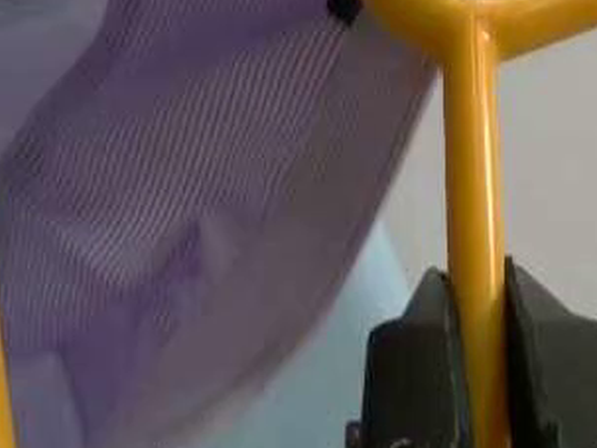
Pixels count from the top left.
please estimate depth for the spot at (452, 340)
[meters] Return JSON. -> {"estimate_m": 0.111}
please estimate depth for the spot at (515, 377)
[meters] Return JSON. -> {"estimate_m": 0.109}
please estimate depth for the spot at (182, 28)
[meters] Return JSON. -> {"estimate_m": 0.184}
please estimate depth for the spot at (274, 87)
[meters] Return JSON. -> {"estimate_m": 0.183}
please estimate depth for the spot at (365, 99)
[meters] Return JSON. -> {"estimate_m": 0.172}
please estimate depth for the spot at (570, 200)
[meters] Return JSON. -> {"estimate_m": 0.553}
